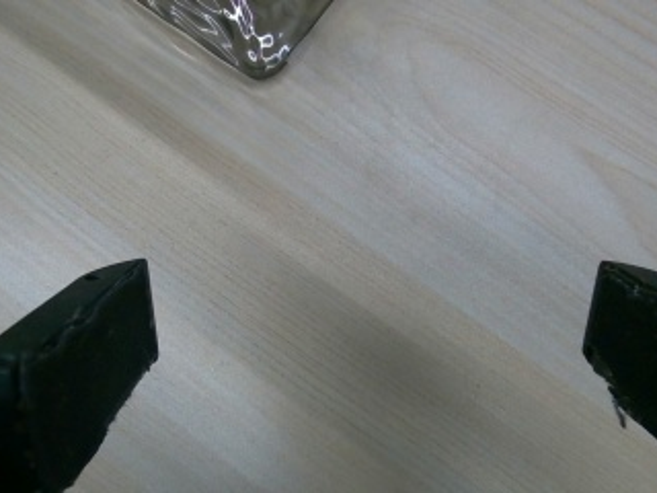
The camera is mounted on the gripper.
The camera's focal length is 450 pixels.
Query: Find the depth of point (504, 344). Tell me briefly.
Result: 14.2cm from the camera.
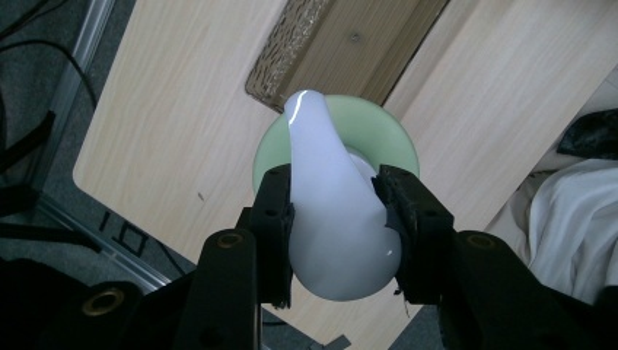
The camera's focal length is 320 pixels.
Query: Find the depth of point (373, 276). Tell me briefly.
Result: 8.6cm from the camera.
